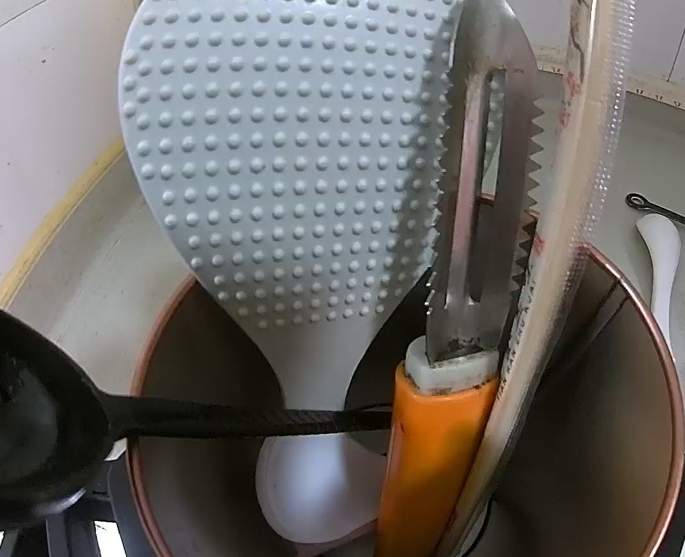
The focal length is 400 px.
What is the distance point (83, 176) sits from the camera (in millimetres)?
428

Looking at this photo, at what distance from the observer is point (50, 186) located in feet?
1.280

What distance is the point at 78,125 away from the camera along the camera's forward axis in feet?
1.325

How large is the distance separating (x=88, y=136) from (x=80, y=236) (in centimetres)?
16.0

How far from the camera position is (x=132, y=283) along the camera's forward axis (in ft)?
1.040

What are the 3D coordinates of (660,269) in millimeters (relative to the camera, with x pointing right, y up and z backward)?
(284, 7, -283)

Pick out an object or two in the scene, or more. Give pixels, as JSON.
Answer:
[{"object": "red cup", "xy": [646, 384]}]

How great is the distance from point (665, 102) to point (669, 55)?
7.1 centimetres

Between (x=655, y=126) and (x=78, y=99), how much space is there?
0.747 metres

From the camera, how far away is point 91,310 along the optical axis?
0.301 m

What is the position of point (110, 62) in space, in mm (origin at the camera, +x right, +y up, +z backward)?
(-311, 272, -410)

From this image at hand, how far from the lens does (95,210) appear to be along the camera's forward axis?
38.6cm

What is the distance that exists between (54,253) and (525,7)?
594 millimetres

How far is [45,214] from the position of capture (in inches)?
15.27

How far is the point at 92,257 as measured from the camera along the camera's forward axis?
342mm
